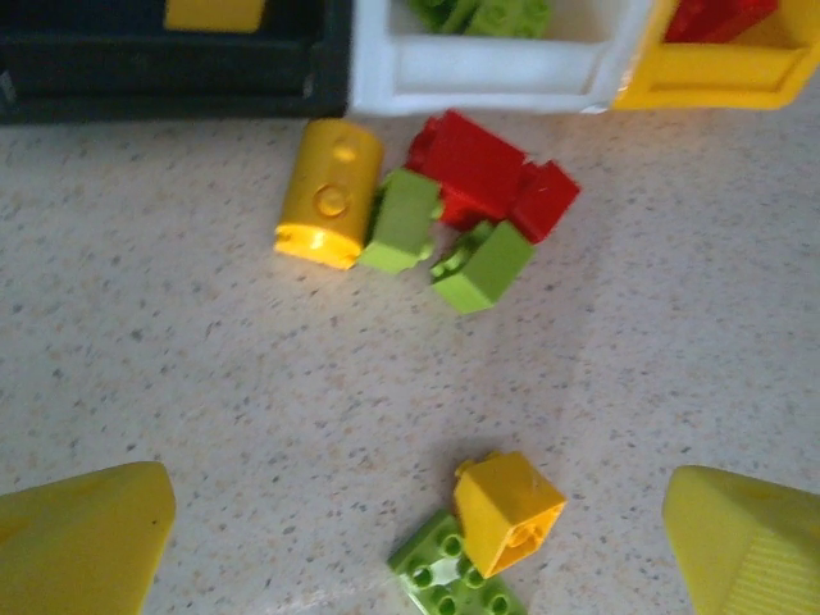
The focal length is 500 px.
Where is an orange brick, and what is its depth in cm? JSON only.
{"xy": [508, 513], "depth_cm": 18.1}
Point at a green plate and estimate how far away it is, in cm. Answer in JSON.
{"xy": [443, 582], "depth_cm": 19.6}
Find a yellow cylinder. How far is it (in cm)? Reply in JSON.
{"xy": [331, 192], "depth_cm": 17.8}
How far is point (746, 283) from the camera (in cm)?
27.8
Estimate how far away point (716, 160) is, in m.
0.282
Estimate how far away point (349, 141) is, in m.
0.184
